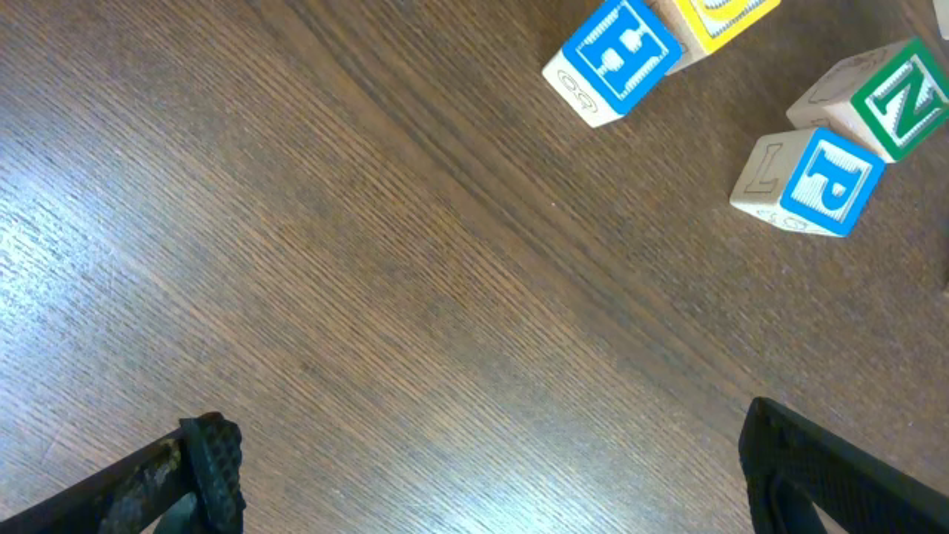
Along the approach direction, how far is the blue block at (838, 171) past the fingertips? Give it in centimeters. Approx. 9 centimeters
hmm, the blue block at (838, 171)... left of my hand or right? Right
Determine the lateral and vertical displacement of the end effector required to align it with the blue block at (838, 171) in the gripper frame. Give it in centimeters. Right 13 centimeters; up 3 centimeters
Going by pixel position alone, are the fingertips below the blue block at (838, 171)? Yes
